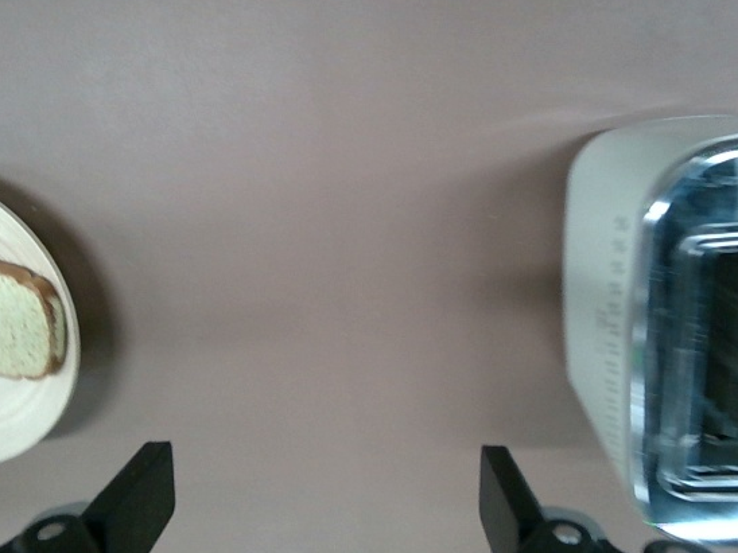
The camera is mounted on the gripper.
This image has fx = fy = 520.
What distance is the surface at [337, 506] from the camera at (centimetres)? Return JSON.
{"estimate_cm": 56.4}
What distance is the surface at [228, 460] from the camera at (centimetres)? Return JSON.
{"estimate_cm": 56.1}
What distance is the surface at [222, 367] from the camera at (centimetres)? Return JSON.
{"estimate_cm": 52.6}
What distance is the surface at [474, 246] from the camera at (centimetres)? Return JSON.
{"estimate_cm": 46.0}
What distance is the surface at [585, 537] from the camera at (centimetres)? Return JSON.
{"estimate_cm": 10.3}
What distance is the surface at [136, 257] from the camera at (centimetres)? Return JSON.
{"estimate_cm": 49.9}
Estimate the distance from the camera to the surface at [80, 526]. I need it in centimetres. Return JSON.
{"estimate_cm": 11.1}
